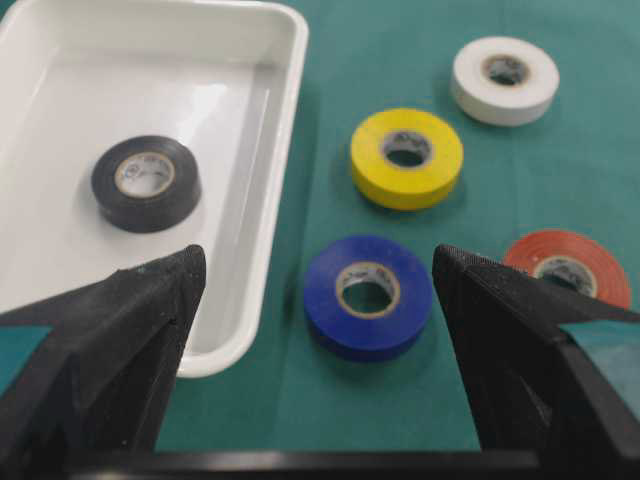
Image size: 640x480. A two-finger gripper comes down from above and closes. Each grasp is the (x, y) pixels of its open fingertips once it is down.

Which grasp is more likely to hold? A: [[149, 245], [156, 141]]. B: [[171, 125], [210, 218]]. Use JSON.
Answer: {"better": "A", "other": "slips"}

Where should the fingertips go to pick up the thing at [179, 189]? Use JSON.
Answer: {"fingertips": [[81, 210], [214, 171]]}

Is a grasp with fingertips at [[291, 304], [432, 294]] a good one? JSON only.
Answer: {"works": true}

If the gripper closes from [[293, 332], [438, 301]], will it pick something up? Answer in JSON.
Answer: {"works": true}

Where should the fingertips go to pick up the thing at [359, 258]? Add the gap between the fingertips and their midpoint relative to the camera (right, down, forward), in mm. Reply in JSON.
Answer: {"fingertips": [[291, 289], [441, 315]], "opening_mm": 90, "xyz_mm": [32, 40, 377]}

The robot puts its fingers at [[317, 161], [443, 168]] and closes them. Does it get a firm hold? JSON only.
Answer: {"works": false, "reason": "finger_hits_object"}

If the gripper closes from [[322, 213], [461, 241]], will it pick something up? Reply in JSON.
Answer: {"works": false, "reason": "misses"}

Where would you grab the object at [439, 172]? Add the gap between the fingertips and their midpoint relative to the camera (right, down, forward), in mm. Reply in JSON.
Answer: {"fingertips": [[339, 151], [469, 175]], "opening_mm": 90, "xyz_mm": [64, -50, 437]}

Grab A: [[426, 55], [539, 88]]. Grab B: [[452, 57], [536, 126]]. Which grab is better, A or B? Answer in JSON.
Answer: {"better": "B", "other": "finger_hits_object"}

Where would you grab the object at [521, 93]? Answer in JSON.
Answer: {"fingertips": [[443, 70], [560, 102]]}

